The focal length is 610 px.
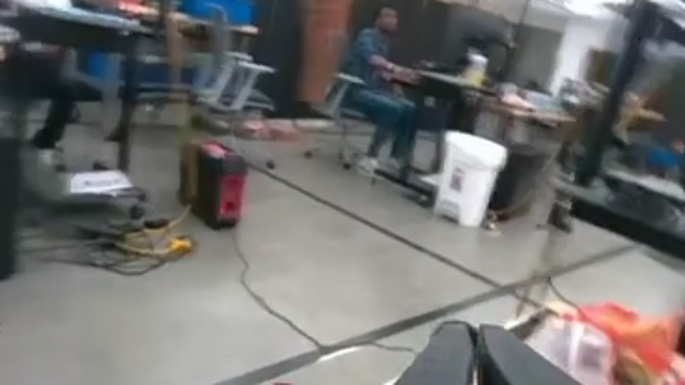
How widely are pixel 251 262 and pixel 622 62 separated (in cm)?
234.5

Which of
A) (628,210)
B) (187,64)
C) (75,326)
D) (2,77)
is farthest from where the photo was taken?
(187,64)

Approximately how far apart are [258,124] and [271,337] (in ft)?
11.501

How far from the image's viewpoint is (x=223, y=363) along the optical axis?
2.252m

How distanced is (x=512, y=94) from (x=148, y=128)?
309.7cm

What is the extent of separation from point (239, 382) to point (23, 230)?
1.529m

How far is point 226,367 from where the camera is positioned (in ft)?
7.298

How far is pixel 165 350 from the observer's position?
2.281 meters

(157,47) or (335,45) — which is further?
(335,45)

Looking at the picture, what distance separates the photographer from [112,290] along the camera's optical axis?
2655 mm

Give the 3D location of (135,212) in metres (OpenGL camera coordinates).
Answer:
(-1.141, -0.119, -3.538)

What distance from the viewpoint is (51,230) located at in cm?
314.4

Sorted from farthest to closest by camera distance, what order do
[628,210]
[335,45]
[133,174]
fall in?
[335,45] > [133,174] > [628,210]

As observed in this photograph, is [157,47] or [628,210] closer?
[628,210]

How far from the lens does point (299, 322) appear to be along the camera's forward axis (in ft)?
8.746

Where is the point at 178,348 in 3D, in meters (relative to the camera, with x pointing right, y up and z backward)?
(-0.608, -0.586, -2.309)

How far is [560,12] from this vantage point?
17.203 ft

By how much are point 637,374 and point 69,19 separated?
121.07 inches

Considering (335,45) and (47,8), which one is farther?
(335,45)

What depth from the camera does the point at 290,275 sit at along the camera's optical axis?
3140 mm

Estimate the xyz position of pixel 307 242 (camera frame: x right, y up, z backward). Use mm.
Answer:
(-203, -302, -3680)

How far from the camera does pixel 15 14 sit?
289.6 cm

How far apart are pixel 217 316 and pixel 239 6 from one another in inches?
131.62
